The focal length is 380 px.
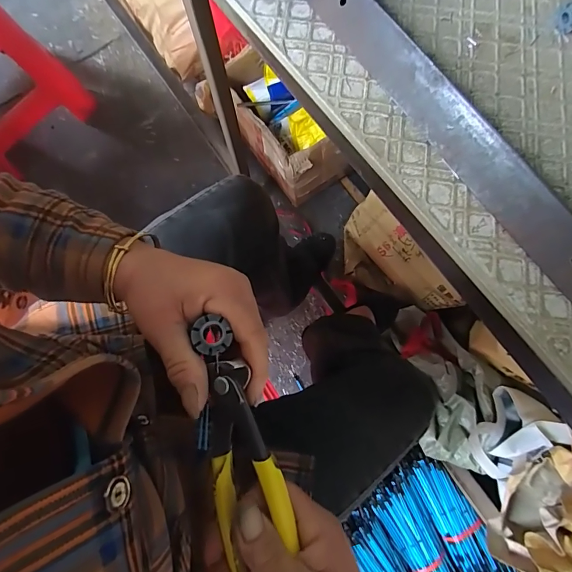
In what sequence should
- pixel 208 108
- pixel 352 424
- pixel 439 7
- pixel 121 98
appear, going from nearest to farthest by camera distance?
pixel 439 7, pixel 352 424, pixel 208 108, pixel 121 98

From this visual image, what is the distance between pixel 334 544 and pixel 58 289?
246 millimetres

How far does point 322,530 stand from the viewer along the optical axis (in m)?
0.222

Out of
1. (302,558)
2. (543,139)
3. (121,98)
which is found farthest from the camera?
(121,98)

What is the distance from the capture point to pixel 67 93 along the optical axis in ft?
3.539

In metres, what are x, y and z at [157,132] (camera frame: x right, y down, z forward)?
(-0.388, -0.470, 1.140)

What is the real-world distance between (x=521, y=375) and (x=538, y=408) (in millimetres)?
64

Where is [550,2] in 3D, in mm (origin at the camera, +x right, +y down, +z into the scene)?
(221, -237, 304)

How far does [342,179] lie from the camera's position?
1091 millimetres

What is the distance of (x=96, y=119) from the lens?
45.96 inches

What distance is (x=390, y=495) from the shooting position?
0.832 metres

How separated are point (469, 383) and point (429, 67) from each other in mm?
748

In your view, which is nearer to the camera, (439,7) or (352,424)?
(439,7)

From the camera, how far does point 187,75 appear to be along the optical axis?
1.079 meters

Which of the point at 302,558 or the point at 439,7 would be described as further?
the point at 439,7

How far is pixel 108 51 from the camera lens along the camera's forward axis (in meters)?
1.211

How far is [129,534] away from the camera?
178 millimetres

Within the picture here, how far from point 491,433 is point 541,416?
9.9 centimetres

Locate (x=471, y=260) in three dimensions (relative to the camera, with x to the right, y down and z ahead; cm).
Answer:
(12.8, -1.8, 25.8)

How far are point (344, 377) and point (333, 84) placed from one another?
0.318 metres

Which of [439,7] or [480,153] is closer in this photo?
[480,153]

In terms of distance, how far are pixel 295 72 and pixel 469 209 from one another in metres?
0.174

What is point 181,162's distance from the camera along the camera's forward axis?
1.137 m
